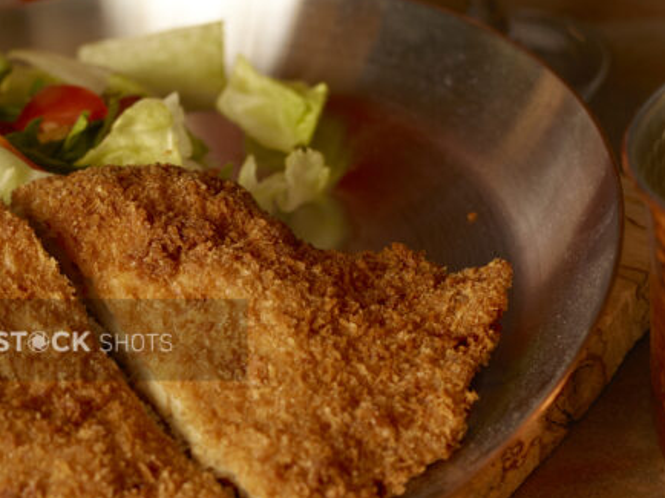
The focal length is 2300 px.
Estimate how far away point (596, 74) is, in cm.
70.8
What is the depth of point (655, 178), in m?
0.536
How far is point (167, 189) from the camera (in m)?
0.601
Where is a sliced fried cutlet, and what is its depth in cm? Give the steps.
Location: (305, 340)
Edges: (37, 180), (449, 454)
Span in pixels = √((449 - 37)² + (454 - 180)²) = 495 px
True span ≈ 12.2 cm
Distance from the camera = focal length × true span / span in pixels = 2300 × 12.2 / 495 = 56.7 cm
